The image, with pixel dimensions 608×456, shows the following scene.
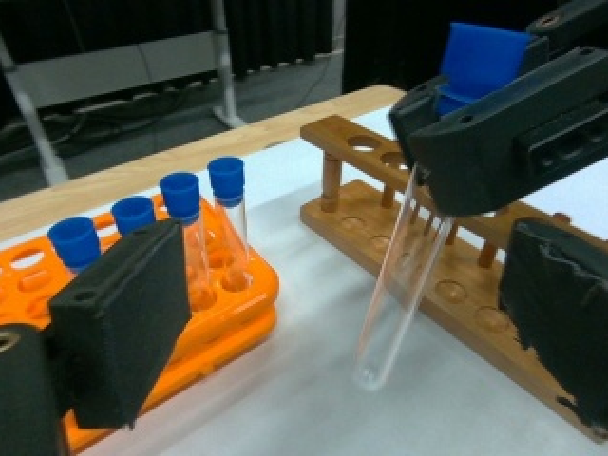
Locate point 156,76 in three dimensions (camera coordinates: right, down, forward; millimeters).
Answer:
(-582, -597, 1628)

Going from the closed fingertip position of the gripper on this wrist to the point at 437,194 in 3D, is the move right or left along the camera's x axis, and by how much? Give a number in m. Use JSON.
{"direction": "right", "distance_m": 0.020}

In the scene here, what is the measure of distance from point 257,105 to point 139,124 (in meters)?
0.563

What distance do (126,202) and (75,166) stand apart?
1.678 meters

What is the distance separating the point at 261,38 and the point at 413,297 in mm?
2444

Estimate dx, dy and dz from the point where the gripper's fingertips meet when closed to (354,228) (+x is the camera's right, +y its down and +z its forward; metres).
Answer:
(0.028, -0.007, 0.202)

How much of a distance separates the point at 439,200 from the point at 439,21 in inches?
51.18

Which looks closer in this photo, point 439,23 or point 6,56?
point 439,23

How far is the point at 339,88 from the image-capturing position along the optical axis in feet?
7.312

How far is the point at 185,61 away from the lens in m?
1.662

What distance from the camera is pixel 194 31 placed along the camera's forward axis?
2028 mm

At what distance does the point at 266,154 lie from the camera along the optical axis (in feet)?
1.422

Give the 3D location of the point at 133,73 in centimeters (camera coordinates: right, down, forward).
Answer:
(-64.5, -58.8, 156.4)

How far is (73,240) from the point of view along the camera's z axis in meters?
0.153

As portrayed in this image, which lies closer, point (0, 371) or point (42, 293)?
point (0, 371)

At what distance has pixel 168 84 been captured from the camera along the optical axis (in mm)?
2122

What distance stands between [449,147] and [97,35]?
2045 millimetres

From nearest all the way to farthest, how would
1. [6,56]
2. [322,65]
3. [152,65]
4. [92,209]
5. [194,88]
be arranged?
1. [92,209]
2. [6,56]
3. [152,65]
4. [194,88]
5. [322,65]

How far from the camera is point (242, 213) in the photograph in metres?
0.203

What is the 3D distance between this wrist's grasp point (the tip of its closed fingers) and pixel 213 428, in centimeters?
15.0

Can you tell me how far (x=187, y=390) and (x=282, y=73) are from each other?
2.386 m

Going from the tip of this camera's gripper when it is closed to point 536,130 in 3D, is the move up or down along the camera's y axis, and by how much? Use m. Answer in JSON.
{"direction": "up", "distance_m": 0.027}

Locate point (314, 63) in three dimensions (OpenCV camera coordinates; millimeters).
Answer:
(64, -1011, 2535)

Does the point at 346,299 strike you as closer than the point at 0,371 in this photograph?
No

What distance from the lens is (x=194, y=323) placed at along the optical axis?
20.6 centimetres

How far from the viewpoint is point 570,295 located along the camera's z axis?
2.86 inches

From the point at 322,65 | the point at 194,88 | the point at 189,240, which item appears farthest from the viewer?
the point at 322,65
